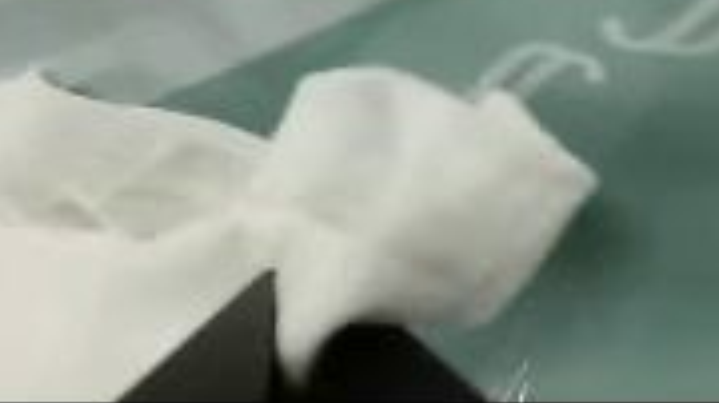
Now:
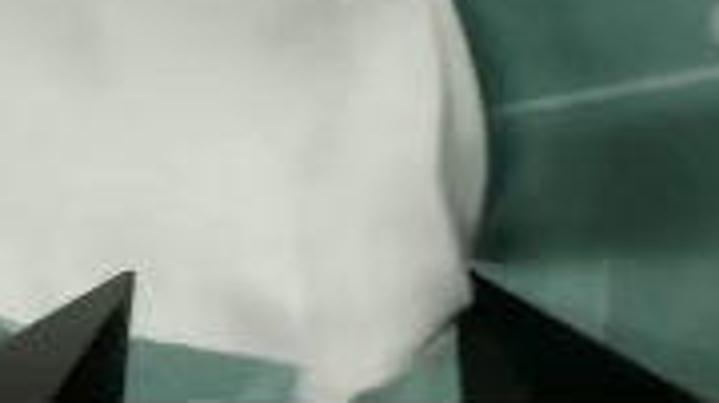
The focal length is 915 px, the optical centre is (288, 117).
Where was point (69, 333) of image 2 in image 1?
on the gripper
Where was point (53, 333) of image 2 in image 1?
on the gripper
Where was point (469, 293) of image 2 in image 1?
moved
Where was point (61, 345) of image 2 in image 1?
on the gripper
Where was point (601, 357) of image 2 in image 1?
on the gripper
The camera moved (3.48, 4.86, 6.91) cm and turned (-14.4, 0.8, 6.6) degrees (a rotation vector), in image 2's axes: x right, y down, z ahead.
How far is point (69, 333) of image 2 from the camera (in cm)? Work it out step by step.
In image 1: it moves with the camera, so can't triangulate
Depth by eye ≈ 15.9 cm
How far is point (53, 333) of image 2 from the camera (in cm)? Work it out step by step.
In image 1: it moves with the camera, so can't triangulate
Depth by eye ≈ 15.8 cm
